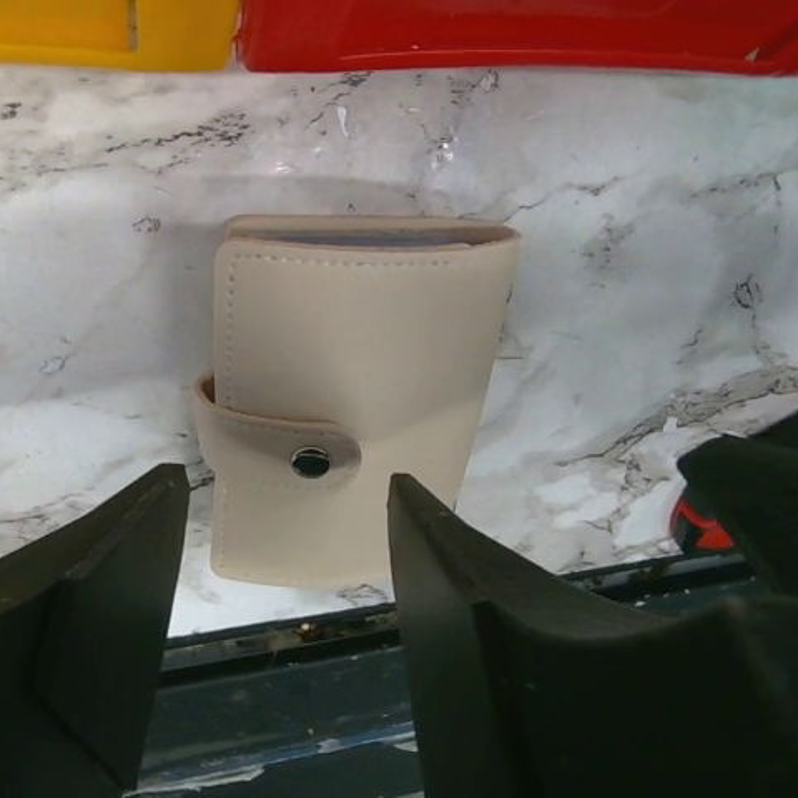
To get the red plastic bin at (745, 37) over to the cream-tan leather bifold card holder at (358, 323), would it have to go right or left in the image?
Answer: Left
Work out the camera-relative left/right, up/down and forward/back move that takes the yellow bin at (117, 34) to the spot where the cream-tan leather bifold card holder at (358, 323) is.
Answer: Right 41 mm, down 38 mm and forward 51 mm
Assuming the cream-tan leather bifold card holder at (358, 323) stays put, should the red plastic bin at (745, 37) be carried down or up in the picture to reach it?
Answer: Down
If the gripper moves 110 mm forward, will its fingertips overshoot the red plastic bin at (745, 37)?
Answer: Yep
